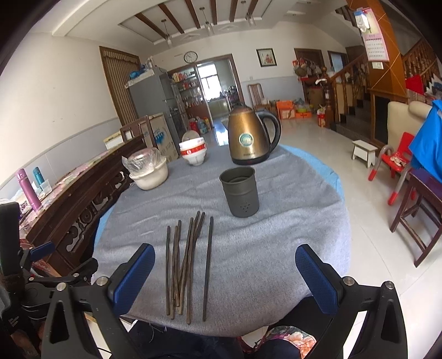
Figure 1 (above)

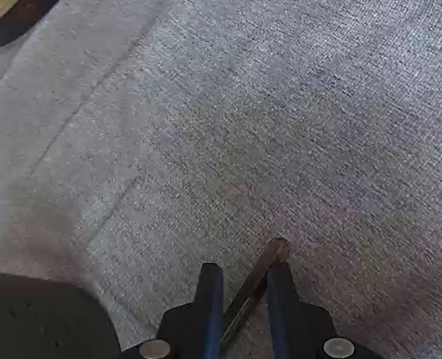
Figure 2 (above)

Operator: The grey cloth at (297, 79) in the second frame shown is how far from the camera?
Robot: 0.15 m
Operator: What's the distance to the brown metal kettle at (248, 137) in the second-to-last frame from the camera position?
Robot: 0.57 m
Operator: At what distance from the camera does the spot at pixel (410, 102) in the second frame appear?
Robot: 0.12 m
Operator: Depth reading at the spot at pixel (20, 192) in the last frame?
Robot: 0.21 m
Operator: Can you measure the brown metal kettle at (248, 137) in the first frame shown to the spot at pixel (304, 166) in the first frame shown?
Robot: 0.22 m
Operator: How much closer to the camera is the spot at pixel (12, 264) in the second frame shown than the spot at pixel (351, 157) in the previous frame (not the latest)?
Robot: 1.39 m
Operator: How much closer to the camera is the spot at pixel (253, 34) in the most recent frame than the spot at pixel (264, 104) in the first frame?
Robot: 3.73 m
